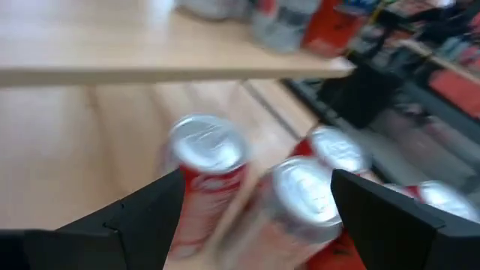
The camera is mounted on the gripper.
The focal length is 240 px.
Shifting my gaze from the red can at (436, 194) to the silver can at (280, 16) in this shot, do my eyes move left or right?
(a) right
(b) left
=> b
If the photo is rotated 180 degrees, on which side of the silver can at (280, 16) does the red can at (436, 194) appear, right or left?
(a) left
(b) right
=> a
Sweeping upward from the bottom border of the picture, would the red can at (436, 194) be reached before the silver can at (280, 16)?
(a) yes
(b) no
=> a
To crop the red can at (436, 194) out of the photo while keeping the silver can at (280, 16), which edge should you trim from: bottom or top?
(a) top
(b) bottom
=> b
